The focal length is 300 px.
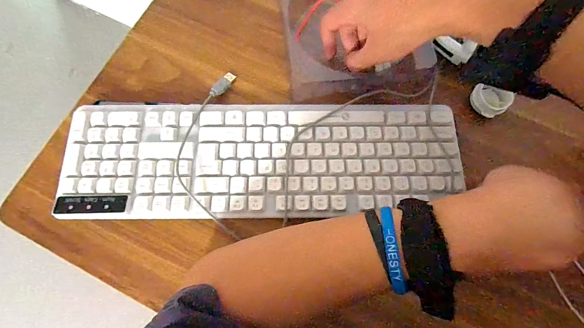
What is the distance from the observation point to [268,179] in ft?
1.023

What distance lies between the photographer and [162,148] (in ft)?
1.045

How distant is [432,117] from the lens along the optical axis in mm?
330

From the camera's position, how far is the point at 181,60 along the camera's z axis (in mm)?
378

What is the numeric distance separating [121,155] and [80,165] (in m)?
0.043

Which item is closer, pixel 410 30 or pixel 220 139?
pixel 410 30

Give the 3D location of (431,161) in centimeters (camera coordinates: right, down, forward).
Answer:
(14.8, -0.2, 31.6)

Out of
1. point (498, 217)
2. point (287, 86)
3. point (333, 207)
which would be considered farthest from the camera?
point (287, 86)

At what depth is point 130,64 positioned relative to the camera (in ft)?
1.226

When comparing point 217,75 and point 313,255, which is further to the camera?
point 217,75

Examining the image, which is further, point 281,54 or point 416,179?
point 281,54

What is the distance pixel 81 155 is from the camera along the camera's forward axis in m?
0.316

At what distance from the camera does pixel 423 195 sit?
307 mm

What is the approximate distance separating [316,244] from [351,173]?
8.3cm

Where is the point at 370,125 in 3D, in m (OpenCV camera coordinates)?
(0.087, -0.043, 0.329)

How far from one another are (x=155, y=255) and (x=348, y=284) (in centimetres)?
20.6

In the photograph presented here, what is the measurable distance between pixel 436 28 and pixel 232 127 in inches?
8.43

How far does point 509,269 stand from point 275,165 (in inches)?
8.33

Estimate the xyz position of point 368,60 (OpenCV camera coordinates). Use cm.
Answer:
(7.9, -10.6, 30.5)

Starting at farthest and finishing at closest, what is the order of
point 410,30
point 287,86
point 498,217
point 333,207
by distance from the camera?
point 287,86
point 333,207
point 410,30
point 498,217

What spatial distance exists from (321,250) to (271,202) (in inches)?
2.76

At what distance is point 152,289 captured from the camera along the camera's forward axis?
0.306 metres

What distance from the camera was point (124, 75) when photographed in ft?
1.211
